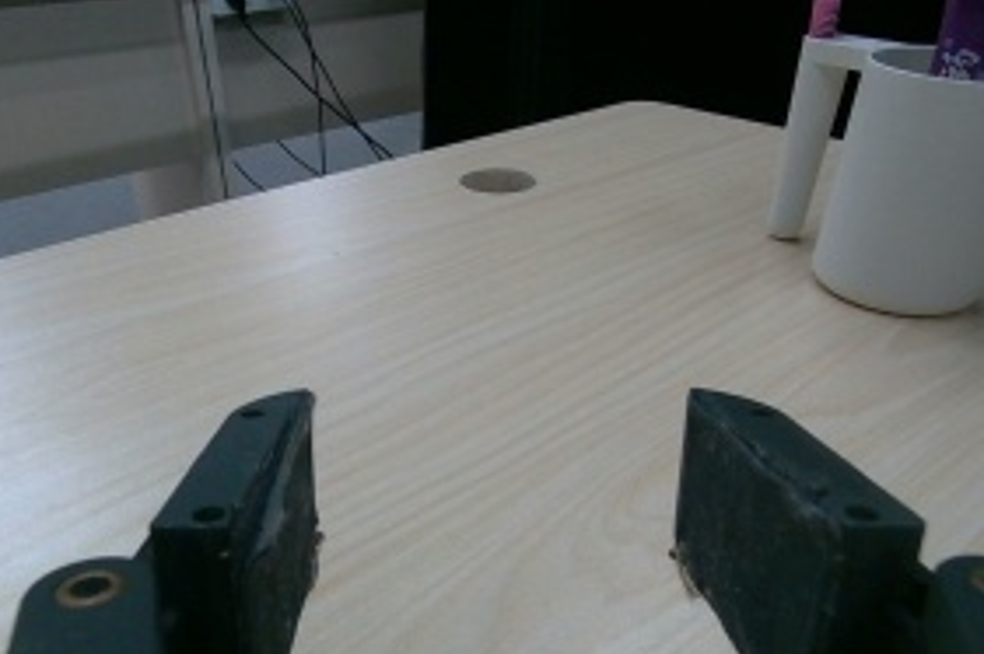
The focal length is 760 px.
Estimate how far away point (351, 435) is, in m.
0.263
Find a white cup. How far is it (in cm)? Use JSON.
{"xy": [950, 138], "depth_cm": 28.1}
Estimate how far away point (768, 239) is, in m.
0.398
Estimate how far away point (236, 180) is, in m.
1.669
